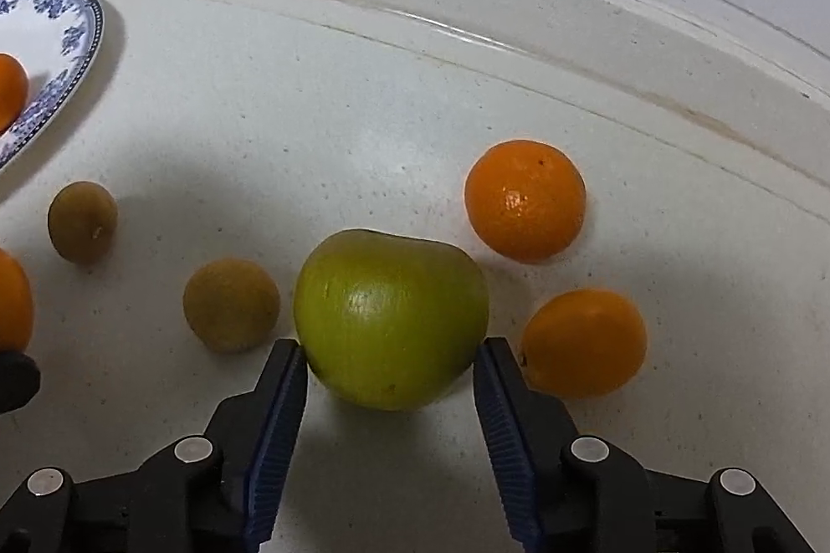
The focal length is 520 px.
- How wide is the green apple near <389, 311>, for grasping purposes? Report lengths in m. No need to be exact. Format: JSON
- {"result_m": 0.05}
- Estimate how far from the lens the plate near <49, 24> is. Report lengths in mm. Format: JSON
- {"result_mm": 239}
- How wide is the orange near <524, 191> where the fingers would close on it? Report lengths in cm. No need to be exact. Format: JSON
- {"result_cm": 4}
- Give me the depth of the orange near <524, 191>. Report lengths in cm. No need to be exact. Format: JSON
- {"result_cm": 15}
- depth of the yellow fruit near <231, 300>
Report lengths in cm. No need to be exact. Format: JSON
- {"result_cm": 13}
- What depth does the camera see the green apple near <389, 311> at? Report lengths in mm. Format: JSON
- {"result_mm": 110}
